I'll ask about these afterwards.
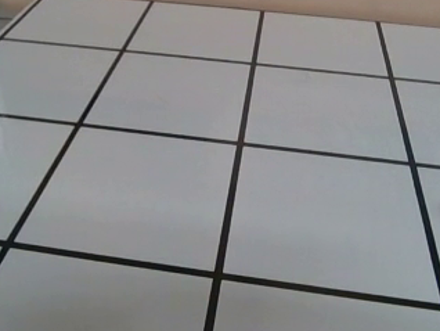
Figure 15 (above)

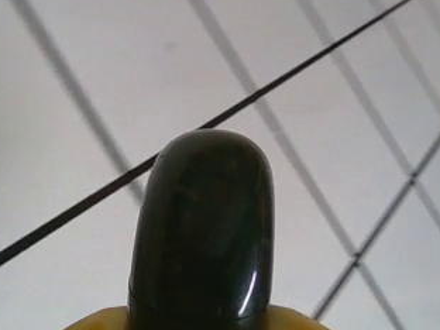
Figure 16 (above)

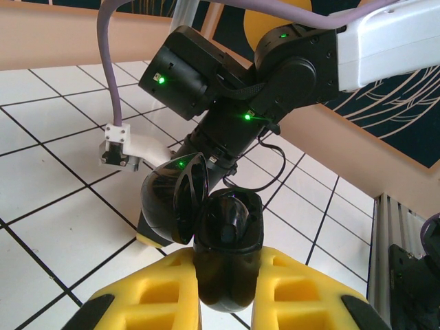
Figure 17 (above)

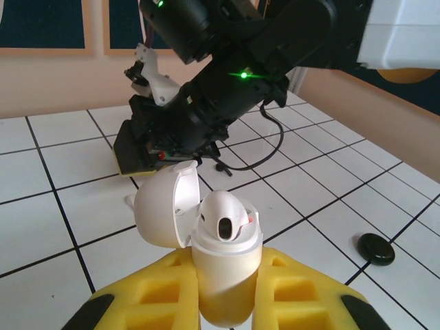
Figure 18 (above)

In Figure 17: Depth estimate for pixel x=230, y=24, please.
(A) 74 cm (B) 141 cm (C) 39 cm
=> A
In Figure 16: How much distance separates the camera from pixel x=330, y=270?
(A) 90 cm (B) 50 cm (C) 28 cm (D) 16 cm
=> C
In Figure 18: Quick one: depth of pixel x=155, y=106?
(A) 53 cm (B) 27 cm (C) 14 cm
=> B
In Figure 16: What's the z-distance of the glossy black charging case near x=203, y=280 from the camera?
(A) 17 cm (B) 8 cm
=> B
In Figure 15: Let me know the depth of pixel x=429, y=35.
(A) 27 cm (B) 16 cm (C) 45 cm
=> C
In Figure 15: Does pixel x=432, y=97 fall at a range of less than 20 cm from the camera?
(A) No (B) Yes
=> A
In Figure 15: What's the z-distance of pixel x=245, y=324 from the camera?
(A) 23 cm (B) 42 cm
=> A
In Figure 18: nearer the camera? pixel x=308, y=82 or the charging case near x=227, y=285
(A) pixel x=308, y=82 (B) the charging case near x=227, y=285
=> B
